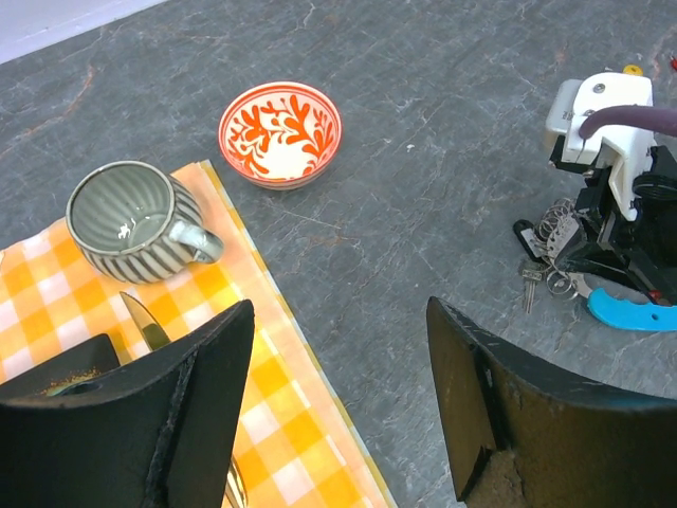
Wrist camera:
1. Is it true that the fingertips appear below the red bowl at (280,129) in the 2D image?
Yes.
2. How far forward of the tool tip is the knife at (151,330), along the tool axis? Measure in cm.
Projected onto the approach axis, the distance from the fingertips to the knife at (151,330) comes to 10.2 centimetres.
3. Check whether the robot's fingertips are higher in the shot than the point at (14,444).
Yes.
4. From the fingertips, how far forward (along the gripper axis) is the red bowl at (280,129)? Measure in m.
Looking down the gripper's axis, the fingertips are behind the red bowl at (280,129) by 0.293 metres.
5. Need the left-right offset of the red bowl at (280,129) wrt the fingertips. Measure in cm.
Lining my fingers up with the red bowl at (280,129) takes a sideways move of 6.4 centimetres to the left.
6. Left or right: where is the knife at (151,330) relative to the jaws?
The knife at (151,330) is positioned to the gripper's left.
